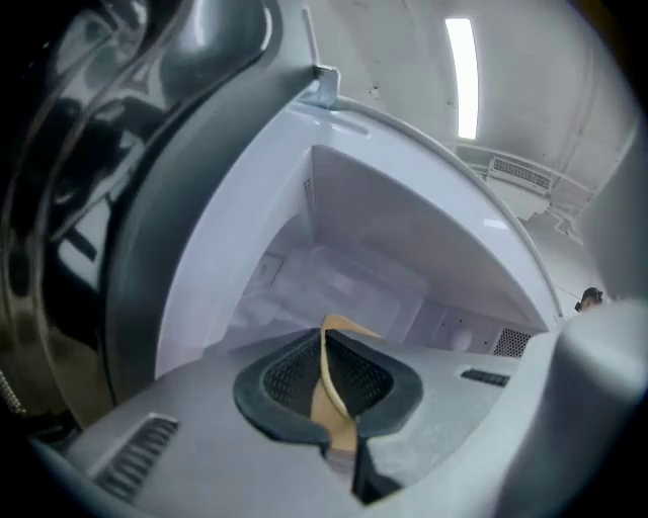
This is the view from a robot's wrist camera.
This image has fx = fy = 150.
Looking at this photo, what's the depth of the surface at 436,138 (feet)? Digits only.
=> 5.3
